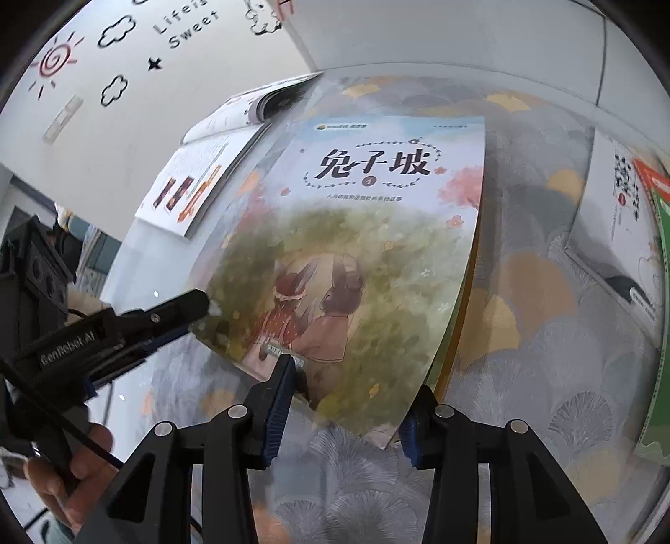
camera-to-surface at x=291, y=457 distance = 14.7 cm
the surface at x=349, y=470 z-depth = 13.2 cm
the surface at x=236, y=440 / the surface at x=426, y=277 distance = 11.2 cm
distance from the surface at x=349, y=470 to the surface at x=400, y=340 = 8.9 cm
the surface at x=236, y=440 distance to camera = 7.0 cm
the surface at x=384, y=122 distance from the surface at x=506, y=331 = 19.3 cm
